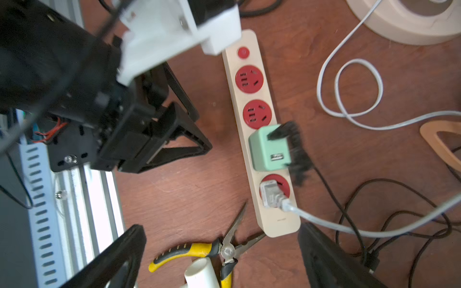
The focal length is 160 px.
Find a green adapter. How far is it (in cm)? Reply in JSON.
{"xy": [271, 158], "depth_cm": 16.2}
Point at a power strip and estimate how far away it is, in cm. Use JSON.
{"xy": [248, 87], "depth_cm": 20.4}
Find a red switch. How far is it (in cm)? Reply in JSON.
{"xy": [242, 52], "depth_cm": 21.0}
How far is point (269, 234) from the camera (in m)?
0.188
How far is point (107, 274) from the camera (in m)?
0.065
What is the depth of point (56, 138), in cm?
22.0
